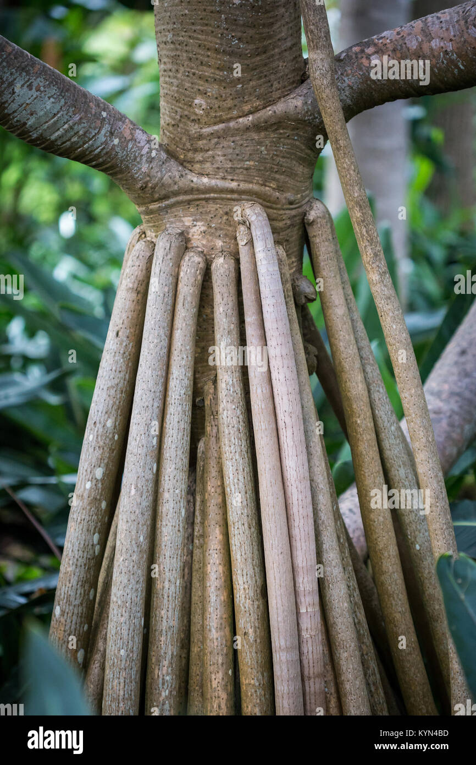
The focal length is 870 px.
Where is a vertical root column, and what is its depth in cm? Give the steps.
Pixel: (291, 459)
Edges: (256, 206), (321, 711)
Size in the image = √((321 − 256)² + (711 − 206)²) = 509 px
Actual size ≈ 85.6 cm
Depth = focal length × actual size ÷ size in the image = 870 × 85.6 ÷ 509 = 146.3 cm
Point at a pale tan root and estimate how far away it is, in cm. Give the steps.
Pixel: (271, 495)
Edges: (241, 223), (290, 713)
Size in the image = √((290 − 241)² + (713 − 223)²) = 492 px
Actual size ≈ 81.4 cm
Depth = focal length × actual size ÷ size in the image = 870 × 81.4 ÷ 492 = 143.9 cm
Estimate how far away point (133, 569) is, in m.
1.46
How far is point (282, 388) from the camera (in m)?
1.48
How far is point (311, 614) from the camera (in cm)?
144.8
